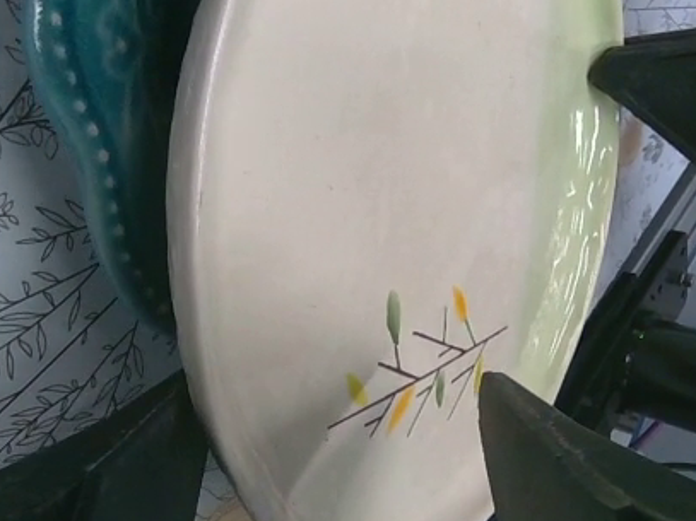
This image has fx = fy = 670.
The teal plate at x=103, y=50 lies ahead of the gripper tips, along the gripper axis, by 0.8 inches.
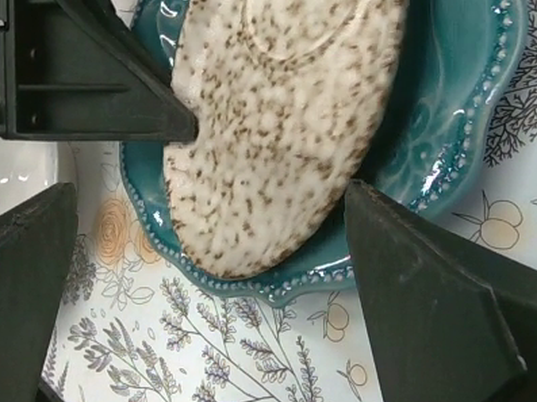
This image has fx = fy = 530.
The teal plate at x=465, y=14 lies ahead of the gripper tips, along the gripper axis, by 1.8 inches.
